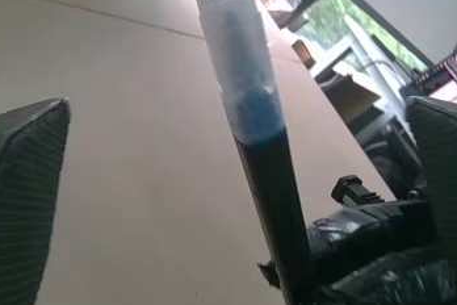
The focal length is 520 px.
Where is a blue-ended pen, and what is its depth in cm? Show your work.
Location: (231, 23)
Edge pixels: (237, 147), (287, 134)
Size in the image = √((287 − 237)² + (147 − 134)²) = 52 px
Physical size ≈ 1.1 cm
Depth = focal length × physical size / size in the image = 520 × 1.1 / 52 = 11.0 cm
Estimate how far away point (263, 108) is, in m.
0.111
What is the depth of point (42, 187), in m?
0.087
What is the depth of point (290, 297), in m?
0.143
